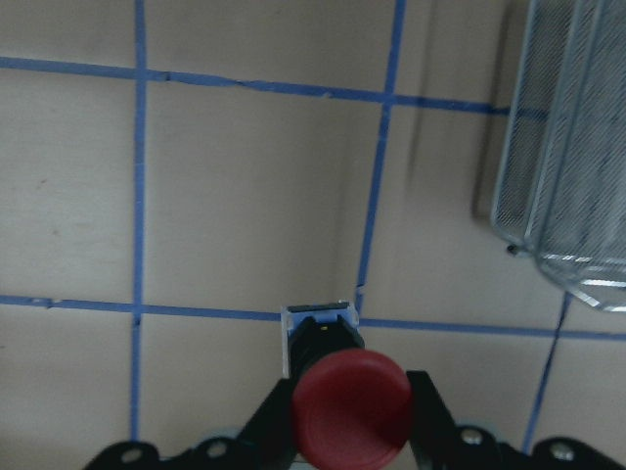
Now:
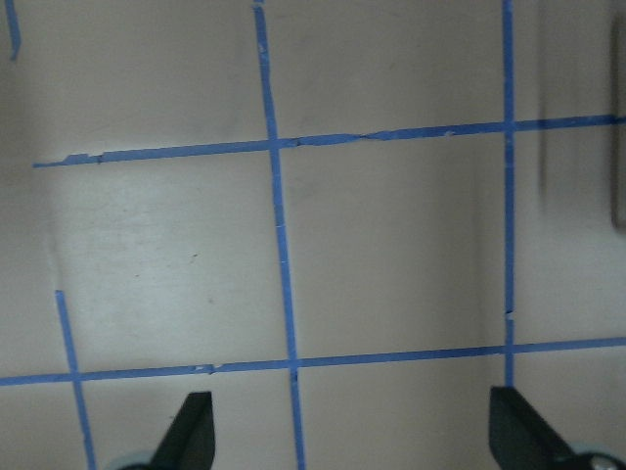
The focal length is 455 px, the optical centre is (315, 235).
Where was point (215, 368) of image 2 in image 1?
[53, 303]
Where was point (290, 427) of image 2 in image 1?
[129, 373]
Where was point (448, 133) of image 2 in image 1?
[326, 95]
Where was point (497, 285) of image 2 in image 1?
[355, 258]
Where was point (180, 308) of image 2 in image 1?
[21, 235]
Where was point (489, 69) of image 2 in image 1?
[374, 36]
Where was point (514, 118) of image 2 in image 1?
[395, 91]
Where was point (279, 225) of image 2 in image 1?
[137, 162]
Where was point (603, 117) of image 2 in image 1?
[480, 106]
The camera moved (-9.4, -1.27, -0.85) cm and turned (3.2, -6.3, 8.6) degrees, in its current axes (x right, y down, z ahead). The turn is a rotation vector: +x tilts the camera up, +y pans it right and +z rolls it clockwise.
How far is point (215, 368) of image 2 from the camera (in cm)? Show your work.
Match in image 1: (53, 303)
Lens distortion: small
Corrected for the turn = (53, 303) rotated by (-3.2, 6.3, -8.6) degrees = (127, 358)
Parallax in x = 127 - 215 = -88 px
Pixels from centre = 127 - 315 = -188 px
Depth = (focal length * move right - pixels from centre * move ahead) / parallax = (455 * (-9.4) - (-188) * (-0.85)) / (-88) = (-4277 - 159.8) / (-88) = -4436.8 / (-88) = 50.4 cm
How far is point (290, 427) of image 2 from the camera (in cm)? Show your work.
Match in image 1: (129, 373)
Lens distortion: small
Corrected for the turn = (129, 373) rotated by (-3.2, 6.3, -8.6) degrees = (206, 418)
Parallax in x = 206 - 290 = -84 px
Pixels from centre = 206 - 315 = -109 px
Depth = (focal length * move right - pixels from centre * move ahead) / parallax = (455 * (-9.4) - (-109) * (-0.85)) / (-84) = (-4277 - 92.65) / (-84) = -4369.65 / (-84) = 52.0 cm
